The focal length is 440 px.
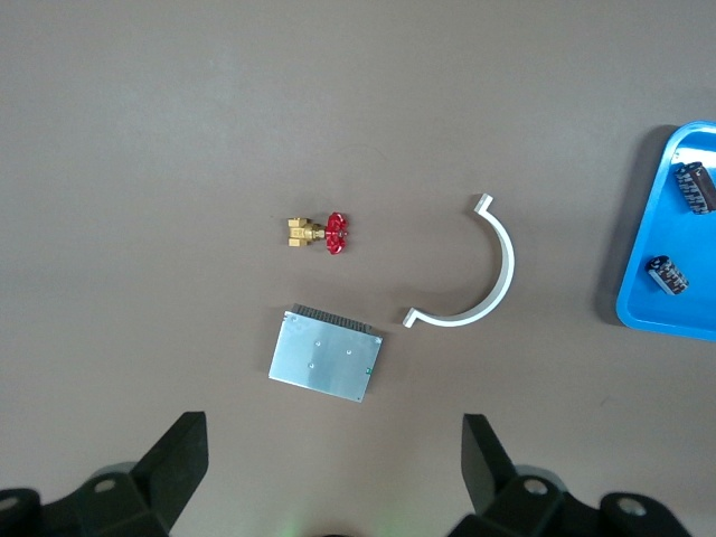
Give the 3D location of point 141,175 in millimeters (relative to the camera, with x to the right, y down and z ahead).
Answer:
(-280, -125, 548)

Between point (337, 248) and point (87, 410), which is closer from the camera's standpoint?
point (337, 248)

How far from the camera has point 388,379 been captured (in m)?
0.616

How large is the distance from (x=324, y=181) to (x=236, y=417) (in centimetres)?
36.3

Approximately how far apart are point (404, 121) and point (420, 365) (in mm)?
327

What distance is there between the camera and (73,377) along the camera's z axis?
2.017ft

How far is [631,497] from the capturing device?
9.6 centimetres

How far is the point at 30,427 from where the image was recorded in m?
0.633

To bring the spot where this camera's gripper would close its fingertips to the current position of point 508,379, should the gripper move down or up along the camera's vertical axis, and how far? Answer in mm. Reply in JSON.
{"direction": "down", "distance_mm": 90}

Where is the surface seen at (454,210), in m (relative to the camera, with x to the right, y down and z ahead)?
(0.120, -0.081, 0.560)

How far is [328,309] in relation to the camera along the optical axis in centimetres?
59.2

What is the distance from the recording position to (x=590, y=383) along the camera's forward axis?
2.027ft

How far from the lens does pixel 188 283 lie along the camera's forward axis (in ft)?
1.912

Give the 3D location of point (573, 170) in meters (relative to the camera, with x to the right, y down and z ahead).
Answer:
(0.269, -0.131, 0.548)

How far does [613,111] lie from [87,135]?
65.4 cm

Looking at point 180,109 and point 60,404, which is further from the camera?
point 60,404

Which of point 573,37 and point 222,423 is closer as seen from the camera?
point 573,37

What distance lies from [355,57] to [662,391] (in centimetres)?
62.5

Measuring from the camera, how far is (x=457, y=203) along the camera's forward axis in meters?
0.557

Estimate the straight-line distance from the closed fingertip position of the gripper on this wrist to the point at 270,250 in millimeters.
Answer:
433

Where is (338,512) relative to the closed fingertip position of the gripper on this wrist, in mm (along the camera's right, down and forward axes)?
(-26, 309, 504)

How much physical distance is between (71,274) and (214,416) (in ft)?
0.909

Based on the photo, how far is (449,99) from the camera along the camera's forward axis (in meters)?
0.528

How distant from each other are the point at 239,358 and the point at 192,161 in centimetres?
27.2

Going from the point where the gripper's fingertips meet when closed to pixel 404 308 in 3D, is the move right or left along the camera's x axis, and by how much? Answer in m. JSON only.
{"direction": "right", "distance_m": 0.069}
